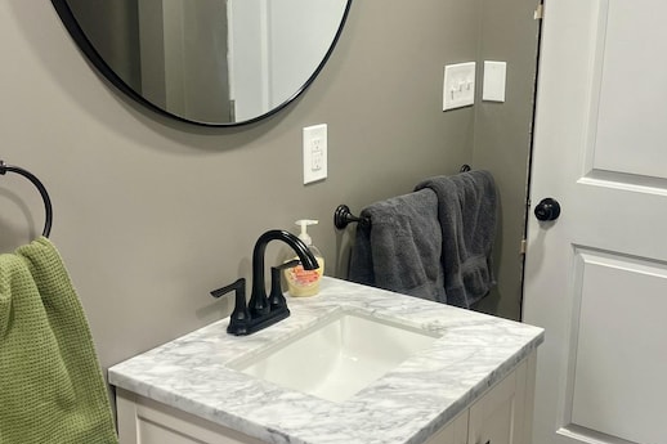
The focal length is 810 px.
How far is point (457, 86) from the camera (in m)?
2.340
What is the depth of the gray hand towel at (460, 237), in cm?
224.6
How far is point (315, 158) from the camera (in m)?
1.833
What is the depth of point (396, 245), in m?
1.977
